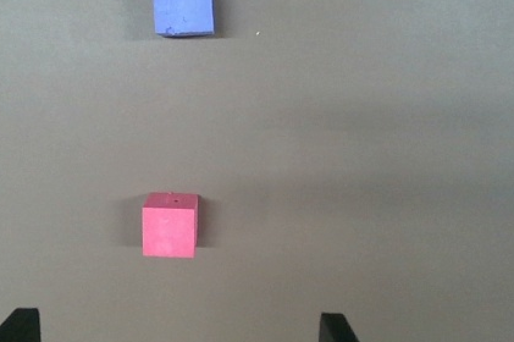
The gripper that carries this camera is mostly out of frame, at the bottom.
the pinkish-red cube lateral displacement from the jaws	3.6 cm to the left
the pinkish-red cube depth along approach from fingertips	37.4 cm
